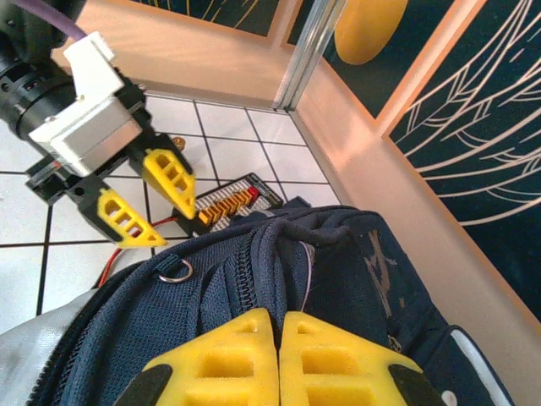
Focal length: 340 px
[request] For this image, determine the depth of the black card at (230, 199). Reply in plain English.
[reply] The depth of the black card at (230, 199) is 430 millimeters.
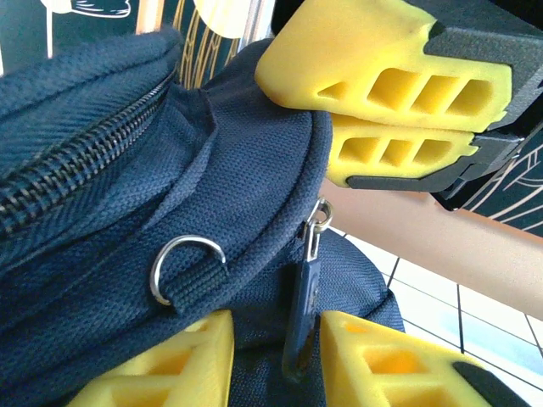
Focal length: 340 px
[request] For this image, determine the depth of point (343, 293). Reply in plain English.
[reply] The depth of point (343, 293) is 97 millimeters.
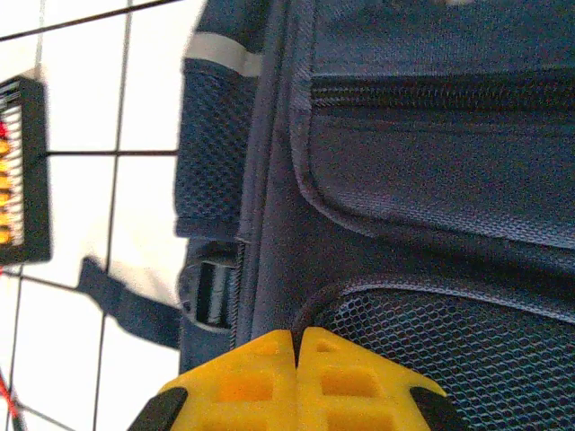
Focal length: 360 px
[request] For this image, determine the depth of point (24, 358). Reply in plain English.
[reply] The depth of point (24, 358) is 279 millimeters.
